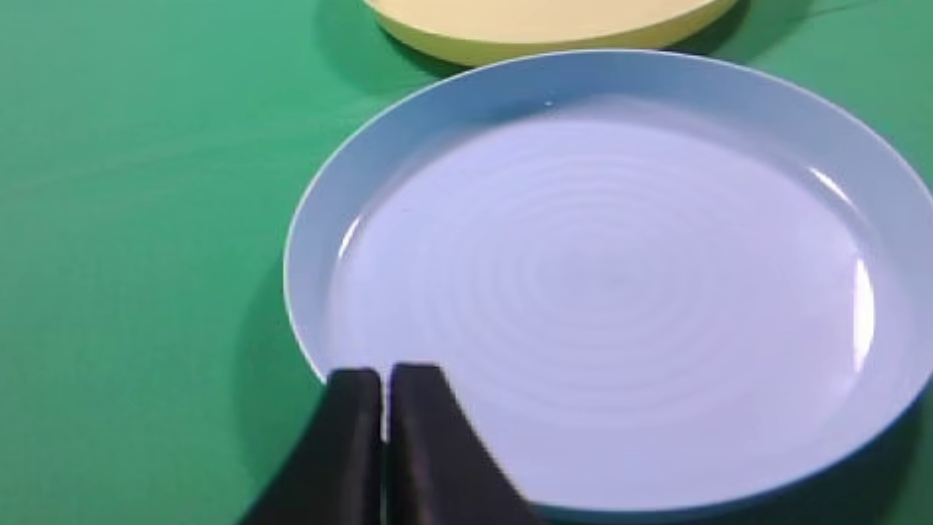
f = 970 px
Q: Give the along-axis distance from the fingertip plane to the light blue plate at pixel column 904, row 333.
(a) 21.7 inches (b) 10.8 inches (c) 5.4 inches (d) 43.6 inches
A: (c)
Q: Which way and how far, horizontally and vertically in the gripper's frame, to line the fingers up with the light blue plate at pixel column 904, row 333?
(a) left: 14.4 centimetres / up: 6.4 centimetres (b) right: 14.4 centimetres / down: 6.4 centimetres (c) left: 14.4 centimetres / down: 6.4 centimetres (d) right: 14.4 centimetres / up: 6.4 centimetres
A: (b)
